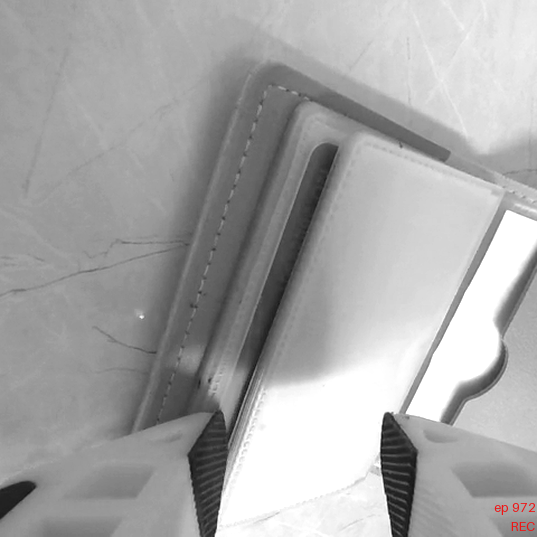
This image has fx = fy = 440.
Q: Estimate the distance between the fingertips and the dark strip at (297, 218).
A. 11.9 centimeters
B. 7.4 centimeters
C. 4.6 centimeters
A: C. 4.6 centimeters
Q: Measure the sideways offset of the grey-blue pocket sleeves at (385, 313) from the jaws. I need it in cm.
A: Right 2.0 centimeters
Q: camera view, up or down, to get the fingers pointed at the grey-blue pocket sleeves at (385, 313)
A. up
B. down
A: A. up
